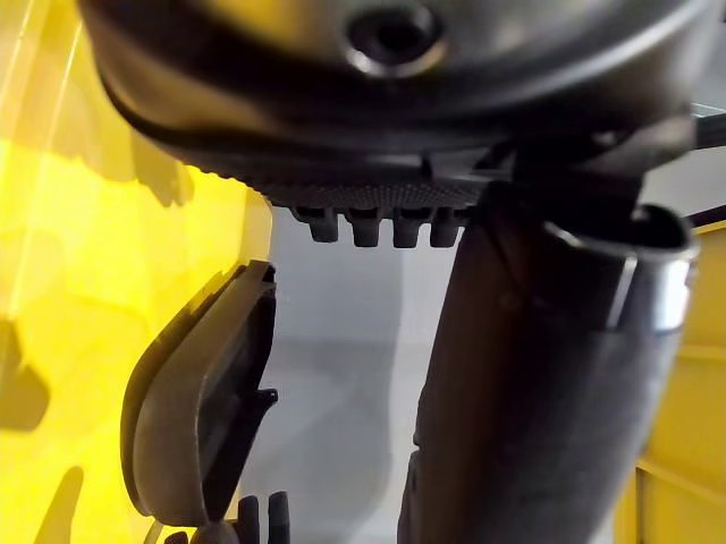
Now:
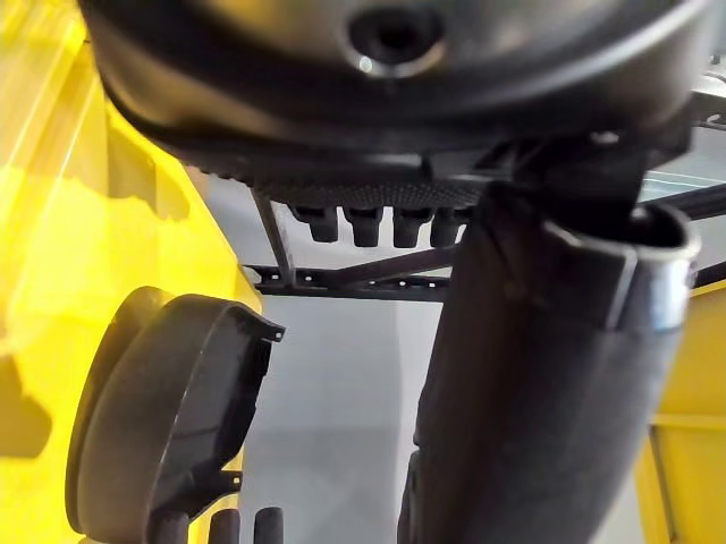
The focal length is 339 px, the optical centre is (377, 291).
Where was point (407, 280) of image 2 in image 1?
hidden
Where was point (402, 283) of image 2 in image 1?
hidden
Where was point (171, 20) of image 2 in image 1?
on the gripper
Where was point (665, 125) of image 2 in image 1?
on the gripper
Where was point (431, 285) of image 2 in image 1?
hidden
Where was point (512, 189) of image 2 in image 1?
on the gripper
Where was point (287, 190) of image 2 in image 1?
on the gripper
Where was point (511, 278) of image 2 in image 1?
on the gripper
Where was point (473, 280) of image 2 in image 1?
on the gripper
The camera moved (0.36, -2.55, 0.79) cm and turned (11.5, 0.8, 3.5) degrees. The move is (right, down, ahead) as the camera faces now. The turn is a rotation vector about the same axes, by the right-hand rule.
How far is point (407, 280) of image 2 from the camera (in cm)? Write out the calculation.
Same point in image 1: hidden, so can't triangulate
Depth ≈ 66.1 cm
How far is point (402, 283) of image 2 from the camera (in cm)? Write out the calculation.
Same point in image 1: hidden, so can't triangulate
Depth ≈ 66.1 cm
